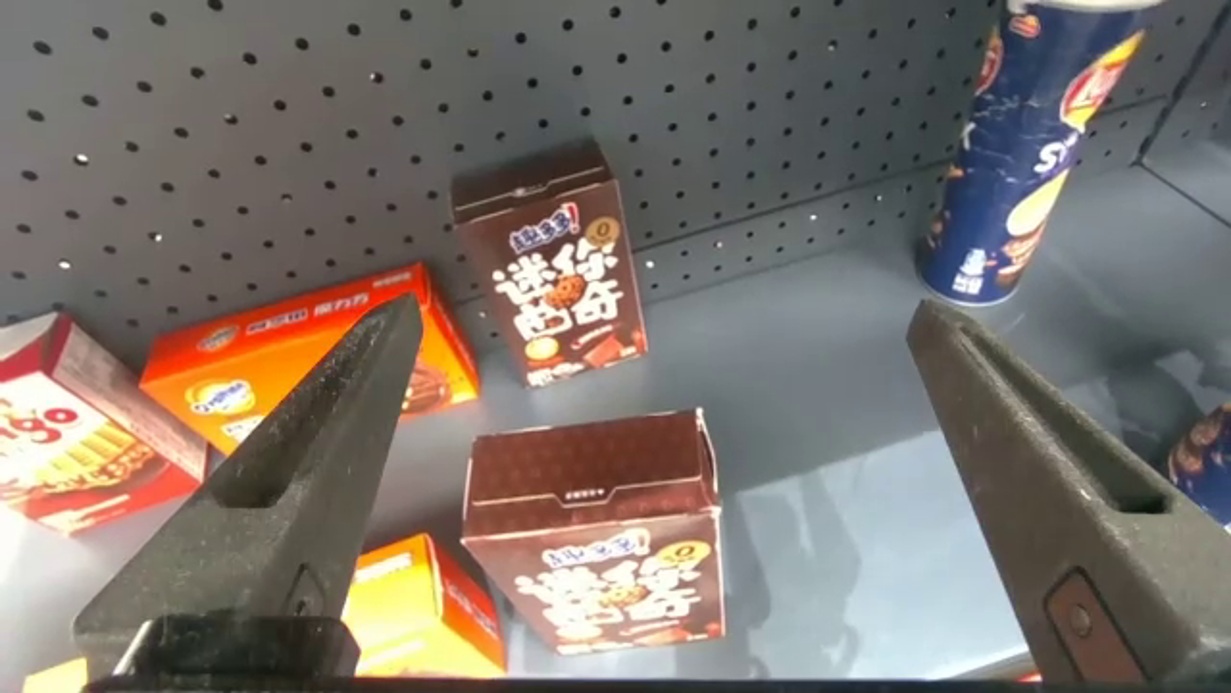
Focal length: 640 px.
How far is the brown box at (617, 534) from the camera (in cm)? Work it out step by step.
Actual size ≈ 8.6 cm
Edge pixels: (471, 553), (719, 522)
Size in the image = √((719 - 471)² + (553 - 522)²) = 250 px
Distance = focal length × actual size / size in the image = 640 × 8.6 / 250 = 22.0 cm
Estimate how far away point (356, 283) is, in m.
0.399
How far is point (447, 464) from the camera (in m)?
0.417
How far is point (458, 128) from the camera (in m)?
0.348
